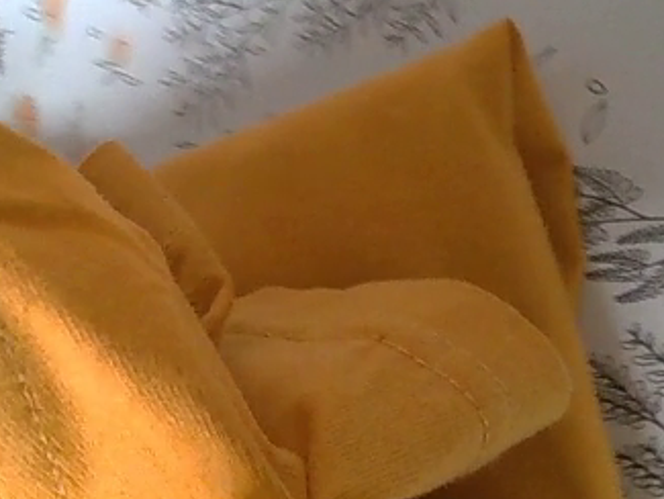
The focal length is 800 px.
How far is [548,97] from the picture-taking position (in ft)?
0.524

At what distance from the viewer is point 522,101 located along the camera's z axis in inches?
6.22

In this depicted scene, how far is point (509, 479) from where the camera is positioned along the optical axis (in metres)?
0.142

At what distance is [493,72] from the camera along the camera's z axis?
15.5 cm

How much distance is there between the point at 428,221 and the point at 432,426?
6.0cm

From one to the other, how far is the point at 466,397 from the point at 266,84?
12.5 centimetres

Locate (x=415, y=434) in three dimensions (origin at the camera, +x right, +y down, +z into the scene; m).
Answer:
(0.010, 0.023, 0.098)

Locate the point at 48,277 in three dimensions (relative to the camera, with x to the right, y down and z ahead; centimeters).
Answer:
(-3.3, 0.3, 9.1)

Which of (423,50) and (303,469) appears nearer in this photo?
(303,469)

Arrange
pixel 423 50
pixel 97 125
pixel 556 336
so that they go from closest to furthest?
pixel 556 336 < pixel 423 50 < pixel 97 125

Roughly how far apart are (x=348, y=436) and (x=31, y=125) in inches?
8.73

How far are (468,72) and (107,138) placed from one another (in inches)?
5.36

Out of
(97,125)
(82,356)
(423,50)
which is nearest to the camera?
(82,356)

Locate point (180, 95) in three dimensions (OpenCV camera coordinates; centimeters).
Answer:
(-4.4, -4.4, 22.7)

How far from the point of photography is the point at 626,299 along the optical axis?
0.500 feet

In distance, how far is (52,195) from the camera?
0.315 ft

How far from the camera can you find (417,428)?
0.324 feet

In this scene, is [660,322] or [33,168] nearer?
[33,168]

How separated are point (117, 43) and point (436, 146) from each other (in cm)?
13.2

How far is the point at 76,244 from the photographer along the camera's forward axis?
0.095 meters

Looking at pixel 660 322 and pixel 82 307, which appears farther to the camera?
pixel 660 322

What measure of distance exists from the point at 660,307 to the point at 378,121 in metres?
0.063

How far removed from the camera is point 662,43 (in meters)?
0.146
